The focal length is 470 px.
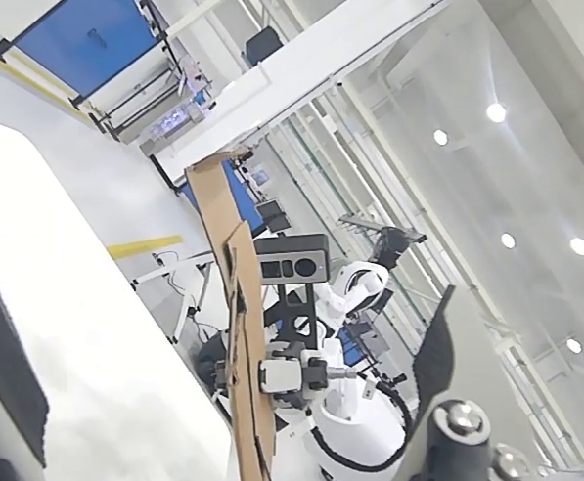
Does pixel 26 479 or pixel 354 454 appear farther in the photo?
pixel 354 454

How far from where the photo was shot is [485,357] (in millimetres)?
104

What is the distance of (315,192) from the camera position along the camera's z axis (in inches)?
259.81

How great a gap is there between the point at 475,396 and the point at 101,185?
371.2cm

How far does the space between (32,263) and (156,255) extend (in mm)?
3219

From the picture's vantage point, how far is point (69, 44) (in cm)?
339.2

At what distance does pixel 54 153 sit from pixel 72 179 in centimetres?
22.5

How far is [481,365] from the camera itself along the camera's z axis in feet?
0.33

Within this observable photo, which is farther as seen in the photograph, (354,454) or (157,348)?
(157,348)

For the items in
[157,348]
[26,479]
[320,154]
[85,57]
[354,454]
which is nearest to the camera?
[26,479]

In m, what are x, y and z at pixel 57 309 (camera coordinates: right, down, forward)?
(-0.250, 0.073, 0.467)

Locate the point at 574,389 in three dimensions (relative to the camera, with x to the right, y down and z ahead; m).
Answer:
(3.474, 1.854, 6.144)

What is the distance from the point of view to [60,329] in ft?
1.46

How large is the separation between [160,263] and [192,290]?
1.160 ft

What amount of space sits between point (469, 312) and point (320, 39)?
5091mm

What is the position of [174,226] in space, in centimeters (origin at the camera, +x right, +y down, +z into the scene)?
(-125.6, -16.0, 498.3)

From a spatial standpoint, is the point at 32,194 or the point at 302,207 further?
the point at 302,207

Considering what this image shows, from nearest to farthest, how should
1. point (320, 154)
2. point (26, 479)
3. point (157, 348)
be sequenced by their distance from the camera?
1. point (26, 479)
2. point (157, 348)
3. point (320, 154)

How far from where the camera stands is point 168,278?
3373 mm

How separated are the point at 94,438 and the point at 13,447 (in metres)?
0.37

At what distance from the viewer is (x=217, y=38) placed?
5.97m

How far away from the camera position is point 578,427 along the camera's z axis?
6.02 metres

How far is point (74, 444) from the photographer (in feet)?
1.16
